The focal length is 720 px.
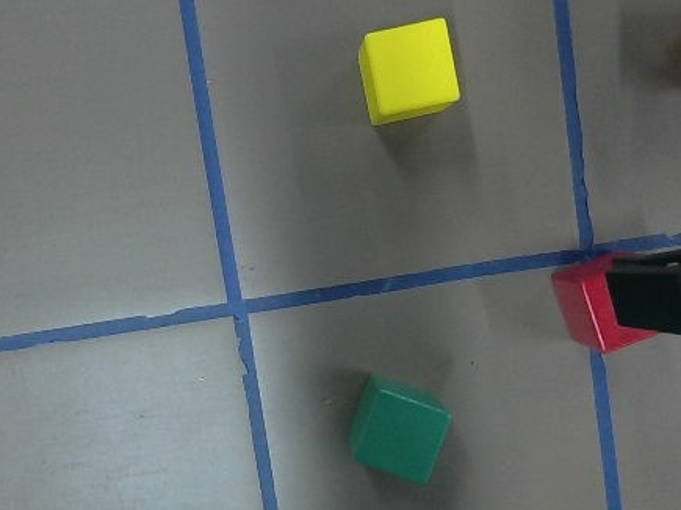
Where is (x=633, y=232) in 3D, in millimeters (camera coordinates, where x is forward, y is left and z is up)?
(510, -199, 15)

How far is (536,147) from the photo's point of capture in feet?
1.643

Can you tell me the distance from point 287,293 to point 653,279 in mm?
238

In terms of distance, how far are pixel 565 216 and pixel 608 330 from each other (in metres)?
0.087

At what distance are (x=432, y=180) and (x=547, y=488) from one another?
0.231m

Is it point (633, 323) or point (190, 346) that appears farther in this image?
point (190, 346)

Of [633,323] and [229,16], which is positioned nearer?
[633,323]

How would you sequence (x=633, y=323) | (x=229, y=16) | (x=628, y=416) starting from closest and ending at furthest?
(x=633, y=323) → (x=229, y=16) → (x=628, y=416)

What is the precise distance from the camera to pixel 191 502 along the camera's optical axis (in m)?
0.495

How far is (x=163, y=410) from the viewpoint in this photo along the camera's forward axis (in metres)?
0.490

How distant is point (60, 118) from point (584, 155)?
35.2 cm

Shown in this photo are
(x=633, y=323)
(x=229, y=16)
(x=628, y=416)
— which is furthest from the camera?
(x=628, y=416)

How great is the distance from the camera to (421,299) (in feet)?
1.640

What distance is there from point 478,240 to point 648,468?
0.203 m

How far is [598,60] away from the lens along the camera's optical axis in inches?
19.73

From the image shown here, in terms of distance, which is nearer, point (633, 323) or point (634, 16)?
point (633, 323)

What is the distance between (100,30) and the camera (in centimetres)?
47.4

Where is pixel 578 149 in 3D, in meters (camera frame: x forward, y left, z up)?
(0.503, -0.159, 0.071)

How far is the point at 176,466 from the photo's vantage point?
0.493 meters

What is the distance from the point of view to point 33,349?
1.577 ft

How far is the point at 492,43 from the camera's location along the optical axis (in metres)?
0.495

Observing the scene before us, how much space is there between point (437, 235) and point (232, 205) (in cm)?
14.0

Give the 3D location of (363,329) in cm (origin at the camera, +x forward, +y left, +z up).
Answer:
(49.8, -1.6, -5.1)
